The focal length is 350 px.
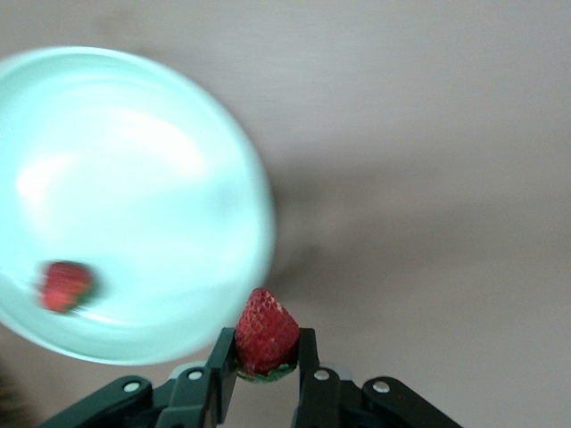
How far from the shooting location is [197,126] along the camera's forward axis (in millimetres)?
207

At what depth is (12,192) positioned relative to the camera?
22.2 cm

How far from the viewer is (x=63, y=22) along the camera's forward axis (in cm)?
20.7

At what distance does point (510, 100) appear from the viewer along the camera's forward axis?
0.213 metres

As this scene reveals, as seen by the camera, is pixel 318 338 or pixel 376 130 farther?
pixel 318 338

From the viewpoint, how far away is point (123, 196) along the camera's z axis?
0.225 meters

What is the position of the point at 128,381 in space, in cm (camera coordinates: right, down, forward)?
(-5.1, 5.2, 10.9)

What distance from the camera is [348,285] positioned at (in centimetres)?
24.4

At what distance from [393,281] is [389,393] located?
0.144 m

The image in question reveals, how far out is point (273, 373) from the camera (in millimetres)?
140

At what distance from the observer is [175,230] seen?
0.229 meters

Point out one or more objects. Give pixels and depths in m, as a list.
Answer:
- red strawberry (265, 329): 0.139 m
- plate (134, 178): 0.222 m

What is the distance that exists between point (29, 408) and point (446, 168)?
36.4 cm

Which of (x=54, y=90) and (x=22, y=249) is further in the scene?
(x=22, y=249)

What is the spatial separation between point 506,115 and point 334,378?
196 mm

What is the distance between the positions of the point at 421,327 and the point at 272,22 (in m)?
0.228

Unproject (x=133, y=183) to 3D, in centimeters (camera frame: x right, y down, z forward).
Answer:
(-10.0, -2.2, 22.3)

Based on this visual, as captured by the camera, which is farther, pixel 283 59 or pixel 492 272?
pixel 492 272
